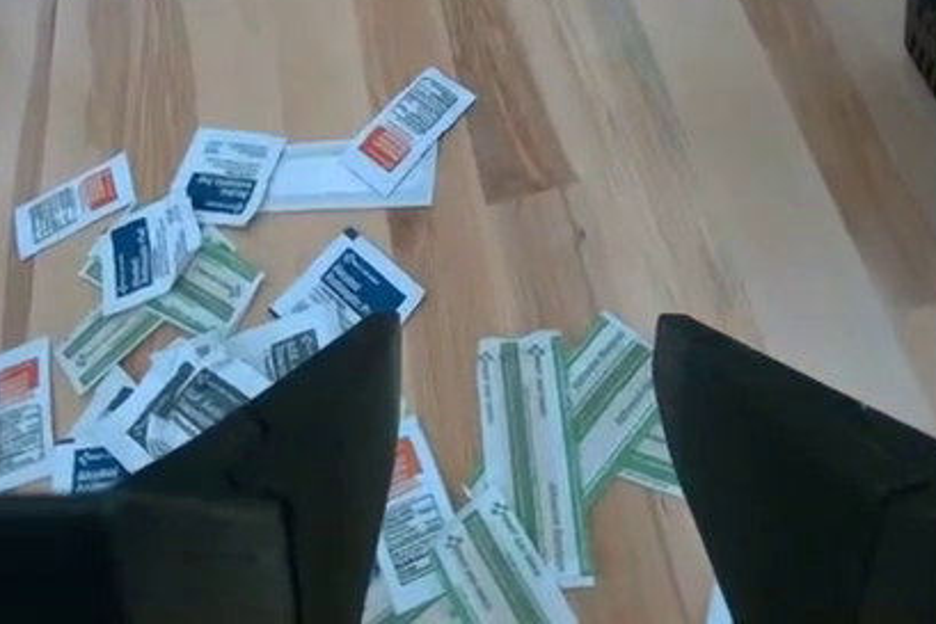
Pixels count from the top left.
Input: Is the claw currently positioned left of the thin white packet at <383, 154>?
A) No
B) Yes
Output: A) No
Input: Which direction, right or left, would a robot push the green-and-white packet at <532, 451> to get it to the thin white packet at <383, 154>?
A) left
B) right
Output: A) left
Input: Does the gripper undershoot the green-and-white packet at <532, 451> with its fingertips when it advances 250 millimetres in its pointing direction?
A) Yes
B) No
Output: B) No
